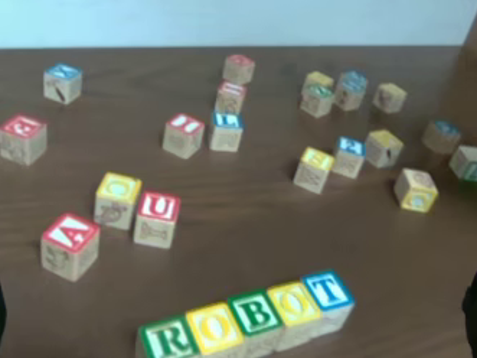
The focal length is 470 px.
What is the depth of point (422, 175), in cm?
49.0
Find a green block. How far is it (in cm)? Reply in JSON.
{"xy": [258, 318], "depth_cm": 30.1}
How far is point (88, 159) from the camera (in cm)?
44.3
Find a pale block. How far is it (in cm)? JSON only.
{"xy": [72, 236], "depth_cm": 32.4}
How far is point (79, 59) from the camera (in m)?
0.606
